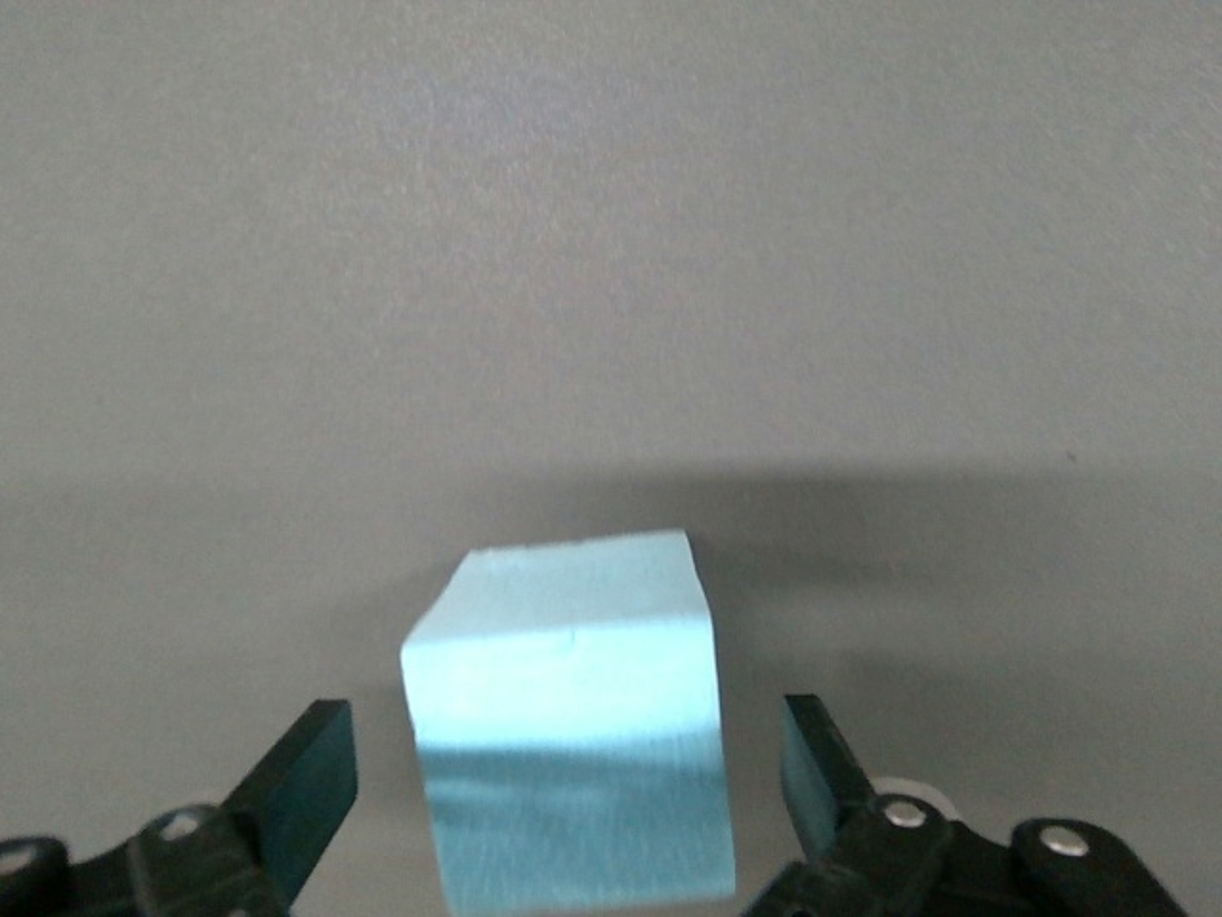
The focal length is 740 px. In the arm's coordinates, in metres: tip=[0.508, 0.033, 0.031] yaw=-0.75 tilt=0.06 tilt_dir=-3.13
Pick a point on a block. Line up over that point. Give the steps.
Block: pixel (569, 744)
Going straight down, the gripper lands at: (570, 746)
Error right in the picture ≈ 0.003 m
Error up in the picture ≈ 0.015 m
Picture right, in the arm's axes = (cos(yaw), sin(yaw)) = (cos(-0.75), sin(-0.75)) = (0.732, -0.682)
Picture up, in the arm's axes = (-sin(yaw), cos(yaw)) = (0.682, 0.732)
Move = error right × picture right + error up × picture up = 0.003 × (0.732, -0.682) + 0.015 × (0.682, 0.732) = (0.012, 0.009) m
Goal = tip + move = (0.508, 0.033) + (0.012, 0.009) = (0.520, 0.042) m
Length of the move = √(0.012² + 0.009²) = 0.015 m
Lined up to begin with (within 0.02 m)? 0.015 < 0.02, so yes
